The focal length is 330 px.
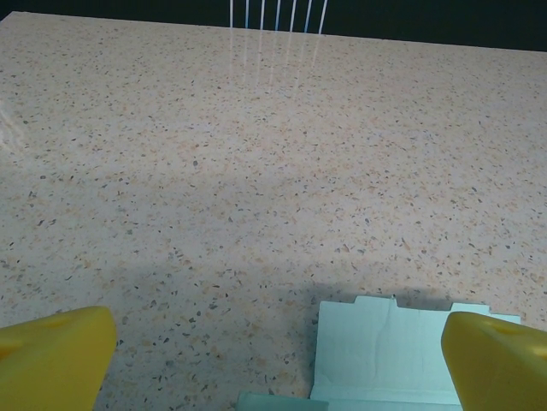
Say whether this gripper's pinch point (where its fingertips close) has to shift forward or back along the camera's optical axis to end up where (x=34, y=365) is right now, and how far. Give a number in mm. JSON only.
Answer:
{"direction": "back", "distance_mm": 28}

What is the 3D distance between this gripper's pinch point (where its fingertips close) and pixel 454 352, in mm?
48

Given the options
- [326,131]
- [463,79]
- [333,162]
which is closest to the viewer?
[333,162]

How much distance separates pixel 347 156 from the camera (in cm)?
26.4

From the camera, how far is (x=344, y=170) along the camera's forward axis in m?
0.252

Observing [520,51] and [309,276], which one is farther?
[520,51]

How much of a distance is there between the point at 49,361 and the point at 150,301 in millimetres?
104

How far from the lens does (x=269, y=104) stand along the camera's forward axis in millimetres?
301

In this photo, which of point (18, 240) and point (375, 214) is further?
point (375, 214)

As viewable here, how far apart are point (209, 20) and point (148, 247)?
322 millimetres

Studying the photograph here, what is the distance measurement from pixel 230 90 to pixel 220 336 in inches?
8.92

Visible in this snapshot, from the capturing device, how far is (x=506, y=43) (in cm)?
44.5

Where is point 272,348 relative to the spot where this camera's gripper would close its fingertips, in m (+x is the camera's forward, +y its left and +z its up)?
(0.068, 0.002, -0.036)

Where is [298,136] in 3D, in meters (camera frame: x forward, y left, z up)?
(0.274, -0.021, 0.056)

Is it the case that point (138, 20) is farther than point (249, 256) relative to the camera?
Yes

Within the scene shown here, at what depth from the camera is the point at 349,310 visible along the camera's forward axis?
0.153 m

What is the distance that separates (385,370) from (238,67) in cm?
29.9

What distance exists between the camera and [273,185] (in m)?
0.234

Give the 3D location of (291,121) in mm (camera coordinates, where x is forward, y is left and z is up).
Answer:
(287, -16, 72)

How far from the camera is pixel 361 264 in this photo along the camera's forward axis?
0.199 meters

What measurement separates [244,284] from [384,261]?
86mm

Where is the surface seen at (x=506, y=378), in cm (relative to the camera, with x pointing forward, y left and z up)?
(6.9, -4.9, -3.6)

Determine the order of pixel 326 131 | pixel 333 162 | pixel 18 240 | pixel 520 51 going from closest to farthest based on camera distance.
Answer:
pixel 18 240
pixel 333 162
pixel 326 131
pixel 520 51

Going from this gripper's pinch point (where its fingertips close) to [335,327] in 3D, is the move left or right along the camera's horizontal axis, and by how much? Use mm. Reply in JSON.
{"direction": "right", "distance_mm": 27}

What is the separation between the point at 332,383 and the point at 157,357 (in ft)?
0.268

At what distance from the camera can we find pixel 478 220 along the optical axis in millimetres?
232

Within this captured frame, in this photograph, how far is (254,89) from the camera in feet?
1.035
